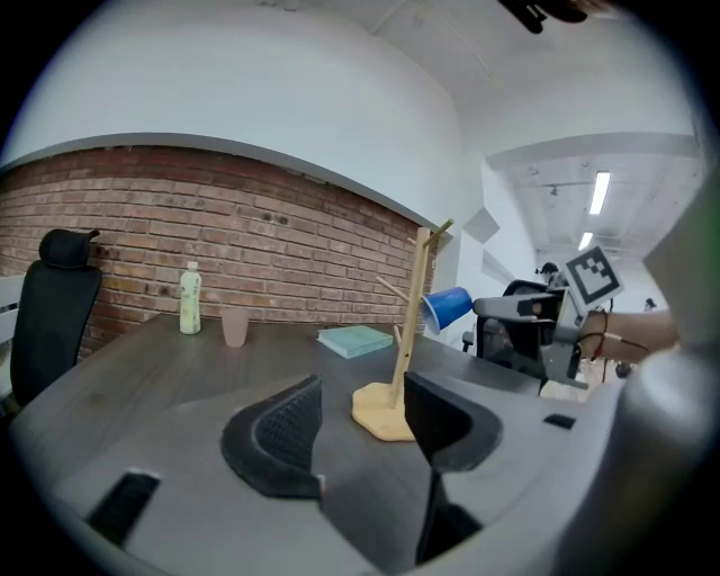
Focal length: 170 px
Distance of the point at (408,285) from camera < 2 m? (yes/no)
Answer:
yes
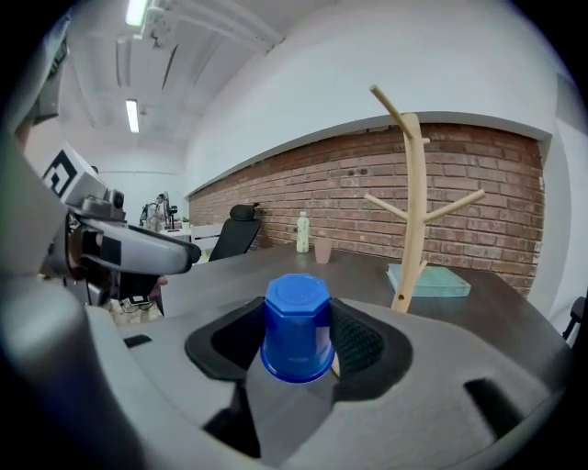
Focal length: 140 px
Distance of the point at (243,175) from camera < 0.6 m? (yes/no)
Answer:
no
